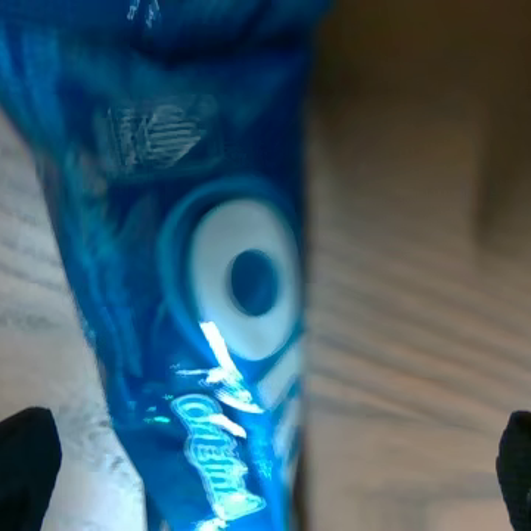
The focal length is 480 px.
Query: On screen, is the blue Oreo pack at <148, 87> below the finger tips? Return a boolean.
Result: False
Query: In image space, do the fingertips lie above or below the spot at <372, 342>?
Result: Below
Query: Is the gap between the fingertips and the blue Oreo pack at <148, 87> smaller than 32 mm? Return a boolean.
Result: False
